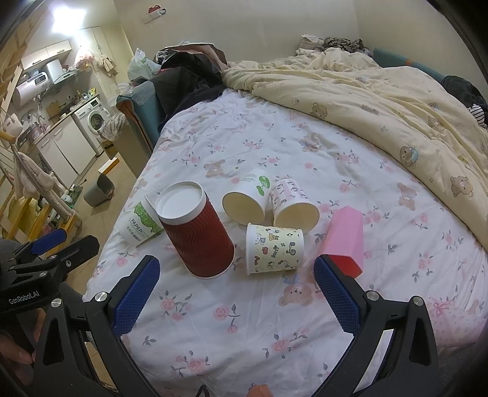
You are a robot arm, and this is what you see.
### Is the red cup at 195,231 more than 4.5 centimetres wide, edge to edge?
Yes

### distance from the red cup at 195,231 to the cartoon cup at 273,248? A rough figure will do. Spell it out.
Nine centimetres

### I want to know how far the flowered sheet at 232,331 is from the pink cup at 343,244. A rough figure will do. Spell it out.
Seventeen centimetres

